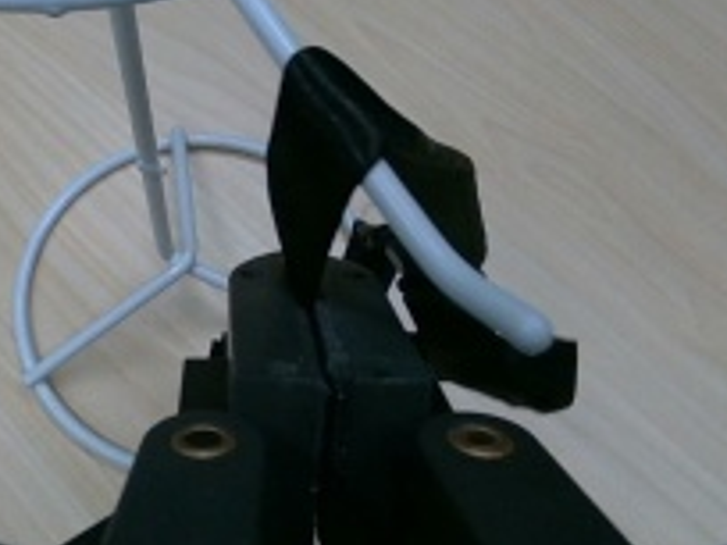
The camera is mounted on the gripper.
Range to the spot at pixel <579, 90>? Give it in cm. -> It's roughly 35.0 centimeters from the lens.
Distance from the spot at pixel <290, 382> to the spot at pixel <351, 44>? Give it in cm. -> It's about 28.7 centimeters.
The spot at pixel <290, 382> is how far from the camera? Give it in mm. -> Close to 80 millimeters.
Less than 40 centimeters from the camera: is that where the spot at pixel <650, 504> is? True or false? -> true
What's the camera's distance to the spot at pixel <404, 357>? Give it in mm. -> Estimated at 85 millimeters.
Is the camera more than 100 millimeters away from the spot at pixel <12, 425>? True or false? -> true
